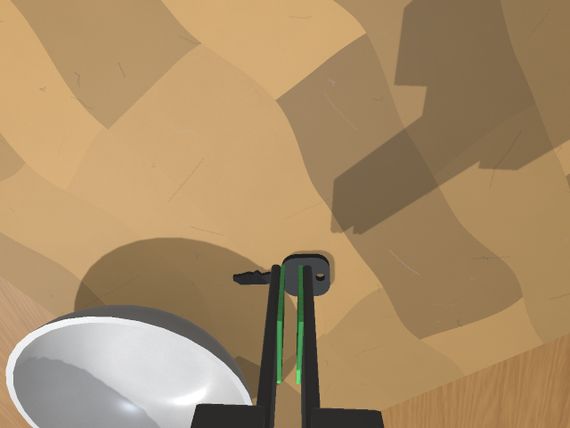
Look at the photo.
Q: Could you work out the distance between the key near column 291, row 274 and the bowl near column 120, row 370 (centimeters)? A rough figure will do. Digits only.
A: 11
Q: Please estimate how far the surface at column 559, row 359 lies from the surface at column 150, row 66. (Unit: centimeters) A rough figure will do. Digits only.
A: 22
Q: Distance, the surface at column 362, row 234 to the surface at column 330, row 37 (centimeters)? A rough figure will do. Digits only.
A: 7
Q: Depth to the key near column 291, row 274, please. (Unit: centimeters) A rough figure will do. Digits only.
A: 16
Q: Camera distance of the bowl near column 120, row 370 (centimeters)? A rough figure will do. Digits only.
A: 19
Q: i need the depth for the surface at column 362, row 234
(Unit: centimeters) A rough figure will do. Digits only.
A: 15
Q: Can you tell how far the surface at column 330, row 37 is from the camera (centimeters)? A rough figure will do. Digits only.
A: 11
Q: Camera-to-surface at column 559, row 359 range (centimeters)? A rough figure will do. Digits only.
A: 18
